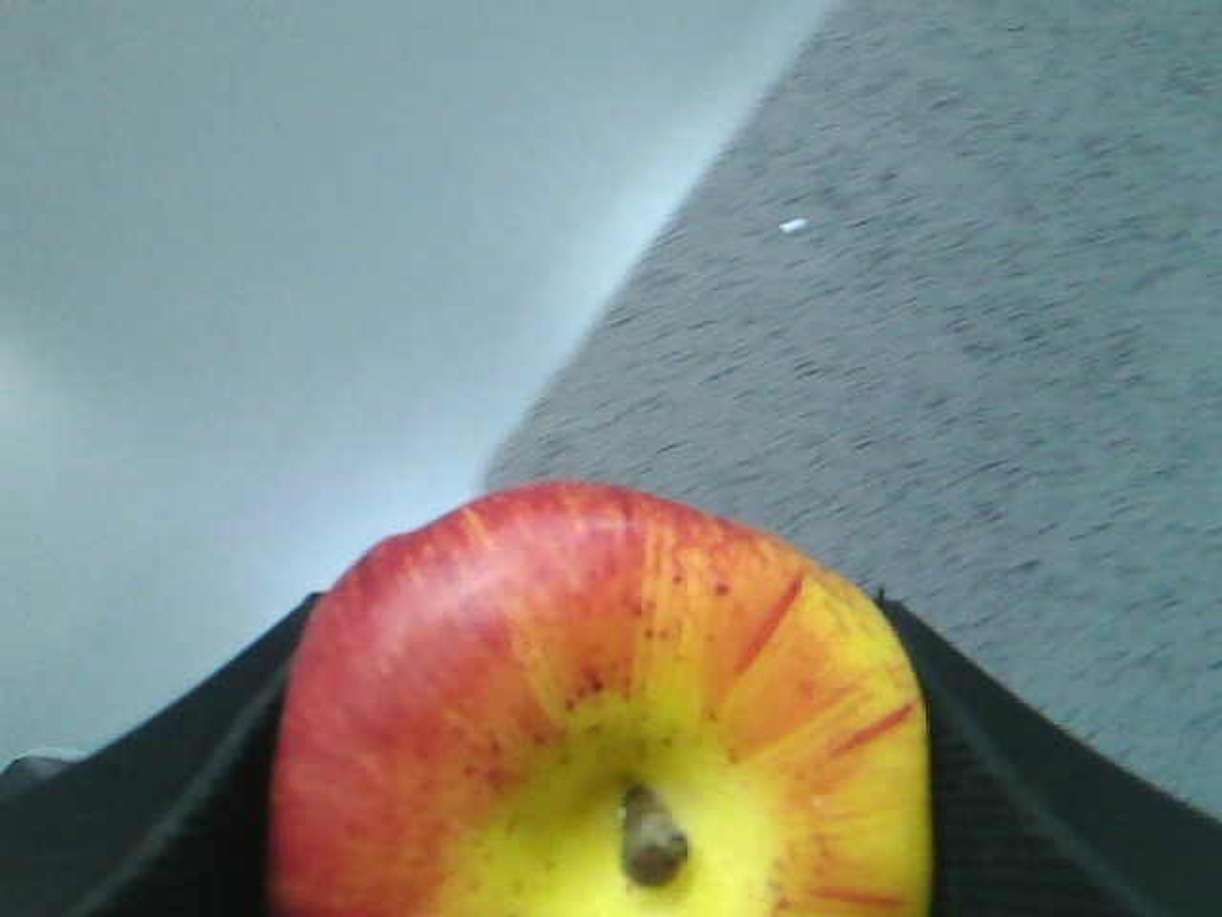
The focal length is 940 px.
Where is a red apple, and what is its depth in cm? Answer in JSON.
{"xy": [575, 698], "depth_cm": 8.6}
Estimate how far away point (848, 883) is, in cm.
8.5
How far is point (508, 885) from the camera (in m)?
0.083
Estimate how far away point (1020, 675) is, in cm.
26.4
